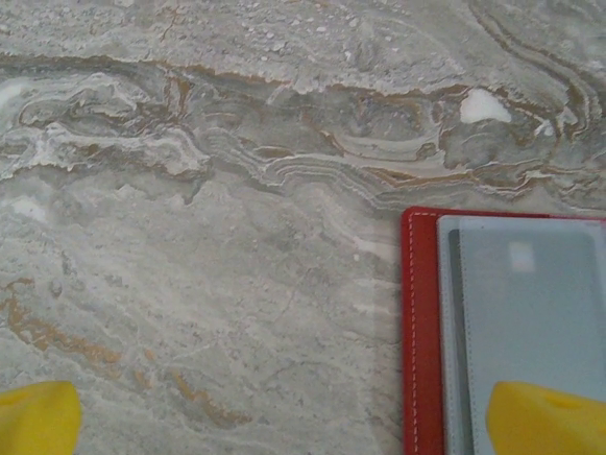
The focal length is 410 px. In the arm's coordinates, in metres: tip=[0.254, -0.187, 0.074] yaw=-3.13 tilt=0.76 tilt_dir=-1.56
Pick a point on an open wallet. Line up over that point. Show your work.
Open wallet: pixel (419, 356)
Spot straight below the gripper: (284, 396)
Gap right in the image ≈ 0.050 m
Gap up in the image ≈ 0.014 m
Image right, in the arm's axes = (cos(yaw), sin(yaw)) = (cos(-3.13), sin(-3.13)) = (-1.000, -0.012)
Image up, in the arm's axes = (-sin(yaw), cos(yaw)) = (0.012, -1.000)
Move = gap right × image right + gap up × image up = 0.050 × (-1.000, -0.012) + 0.014 × (0.012, -1.000) = (-0.050, -0.015) m
New position = tip + move = (0.254, -0.187) + (-0.050, -0.015) = (0.204, -0.202) m
Length of the move = √((-0.050)² + (-0.015)²) = 0.052 m
Lined up before the move (within 0.02 m)? 0.052 ≥ 0.02, so no
